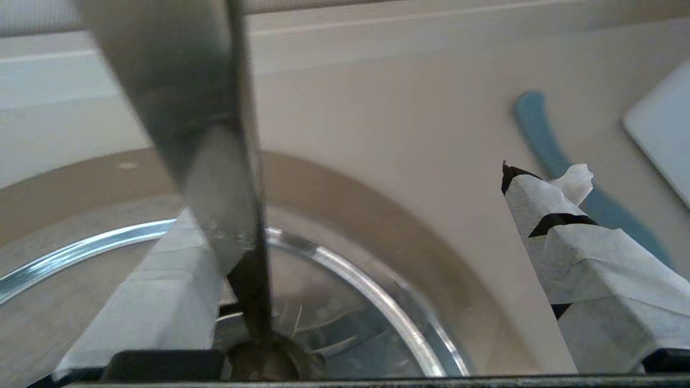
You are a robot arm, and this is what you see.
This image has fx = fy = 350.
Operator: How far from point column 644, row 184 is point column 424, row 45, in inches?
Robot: approx. 6.2 in
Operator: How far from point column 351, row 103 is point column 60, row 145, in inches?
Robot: approx. 6.0 in
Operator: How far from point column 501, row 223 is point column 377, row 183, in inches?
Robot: approx. 2.7 in
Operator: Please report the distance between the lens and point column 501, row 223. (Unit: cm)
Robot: approx. 18.5 cm
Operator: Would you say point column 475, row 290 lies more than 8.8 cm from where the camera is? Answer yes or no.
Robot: yes
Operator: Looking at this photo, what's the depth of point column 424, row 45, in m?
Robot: approx. 0.227 m
